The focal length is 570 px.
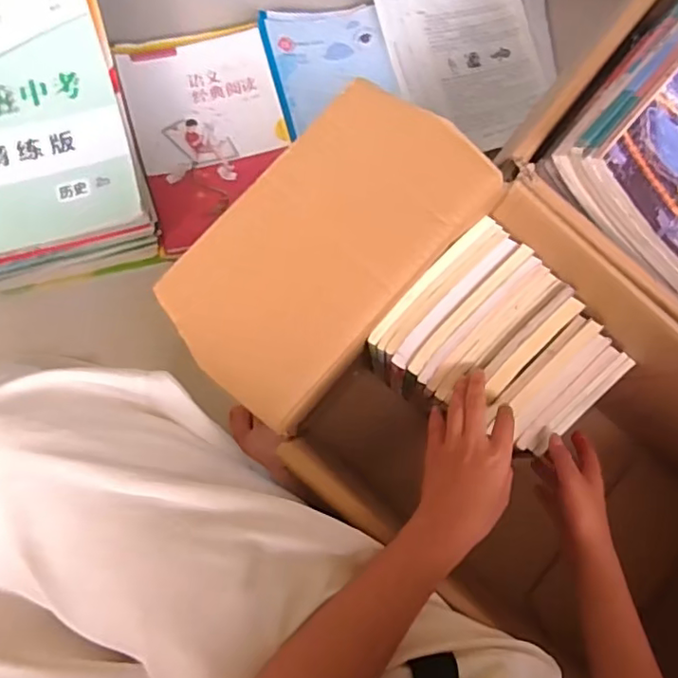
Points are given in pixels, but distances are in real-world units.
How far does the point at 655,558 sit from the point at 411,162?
0.649m

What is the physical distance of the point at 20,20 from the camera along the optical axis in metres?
0.696

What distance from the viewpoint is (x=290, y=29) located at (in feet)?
2.626

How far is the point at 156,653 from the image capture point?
0.362 m

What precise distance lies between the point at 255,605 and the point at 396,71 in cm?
69.0

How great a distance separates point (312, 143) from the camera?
1.517ft

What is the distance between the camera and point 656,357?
1.772 feet

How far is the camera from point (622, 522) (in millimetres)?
767

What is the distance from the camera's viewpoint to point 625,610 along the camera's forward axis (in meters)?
0.416

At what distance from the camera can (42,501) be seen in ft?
1.161

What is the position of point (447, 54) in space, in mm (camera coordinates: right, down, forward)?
(156, -396, 801)

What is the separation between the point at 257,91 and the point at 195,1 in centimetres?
19.6

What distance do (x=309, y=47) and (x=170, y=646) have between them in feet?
2.401

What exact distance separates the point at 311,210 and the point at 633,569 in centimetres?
68.3

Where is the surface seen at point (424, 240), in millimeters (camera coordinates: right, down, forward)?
(73, -81, 468)

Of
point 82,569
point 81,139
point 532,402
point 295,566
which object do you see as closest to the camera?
point 82,569

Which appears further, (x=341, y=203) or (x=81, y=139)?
(x=81, y=139)

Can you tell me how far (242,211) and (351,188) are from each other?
87 millimetres

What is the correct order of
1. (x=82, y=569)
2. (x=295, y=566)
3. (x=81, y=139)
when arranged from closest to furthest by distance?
(x=82, y=569) < (x=295, y=566) < (x=81, y=139)

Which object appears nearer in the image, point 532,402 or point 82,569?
point 82,569

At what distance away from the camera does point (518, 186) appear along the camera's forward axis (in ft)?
1.594

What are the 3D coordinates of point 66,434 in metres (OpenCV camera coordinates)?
(-0.161, 0.059, 0.370)

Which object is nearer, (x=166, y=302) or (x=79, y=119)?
(x=166, y=302)
